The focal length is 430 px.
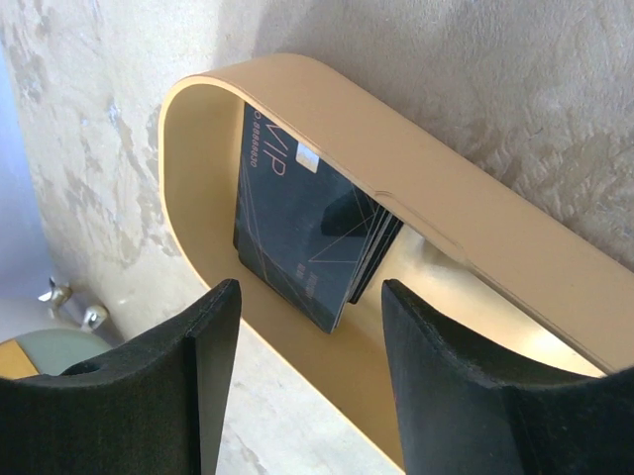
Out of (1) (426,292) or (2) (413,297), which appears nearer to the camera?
(2) (413,297)

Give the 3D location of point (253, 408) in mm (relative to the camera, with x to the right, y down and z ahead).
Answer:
(-54, 145, 362)

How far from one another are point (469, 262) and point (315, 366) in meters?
0.099

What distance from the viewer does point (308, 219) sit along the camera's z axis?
0.150m

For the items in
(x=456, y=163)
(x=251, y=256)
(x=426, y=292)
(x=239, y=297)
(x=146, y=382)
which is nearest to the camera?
(x=146, y=382)

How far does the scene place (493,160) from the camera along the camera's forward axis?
125mm

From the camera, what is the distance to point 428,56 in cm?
12.3

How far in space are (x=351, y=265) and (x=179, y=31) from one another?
127 millimetres

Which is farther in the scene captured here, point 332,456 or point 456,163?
point 332,456

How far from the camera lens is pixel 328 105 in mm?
126

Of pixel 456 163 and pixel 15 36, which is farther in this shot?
pixel 15 36

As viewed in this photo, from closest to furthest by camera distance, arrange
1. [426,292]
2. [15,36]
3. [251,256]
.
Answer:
[426,292]
[251,256]
[15,36]

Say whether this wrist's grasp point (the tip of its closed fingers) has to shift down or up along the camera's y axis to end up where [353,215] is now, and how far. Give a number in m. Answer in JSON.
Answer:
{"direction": "up", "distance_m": 0.025}

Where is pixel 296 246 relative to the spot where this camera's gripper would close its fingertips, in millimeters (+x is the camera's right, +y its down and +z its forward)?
(-5, -14, 14)

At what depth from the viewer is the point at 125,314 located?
47.7cm

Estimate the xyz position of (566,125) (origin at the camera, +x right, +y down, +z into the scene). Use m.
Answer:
(0.063, -0.028, 0.109)

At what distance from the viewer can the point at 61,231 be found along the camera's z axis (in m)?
0.476

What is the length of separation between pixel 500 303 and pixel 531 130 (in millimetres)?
60

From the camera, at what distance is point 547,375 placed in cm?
6.8

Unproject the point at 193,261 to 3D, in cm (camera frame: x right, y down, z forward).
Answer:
(-5.4, 1.1, 18.9)

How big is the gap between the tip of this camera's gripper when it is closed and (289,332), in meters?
0.043

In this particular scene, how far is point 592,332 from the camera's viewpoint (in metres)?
0.097

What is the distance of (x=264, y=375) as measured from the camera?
31.0 cm

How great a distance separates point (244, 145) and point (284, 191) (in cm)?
2.1

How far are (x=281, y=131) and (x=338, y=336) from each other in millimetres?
96

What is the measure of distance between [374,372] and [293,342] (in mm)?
37

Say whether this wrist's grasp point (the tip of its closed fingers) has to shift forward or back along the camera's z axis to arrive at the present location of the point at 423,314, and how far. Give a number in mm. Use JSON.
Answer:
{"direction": "back", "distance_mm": 40}
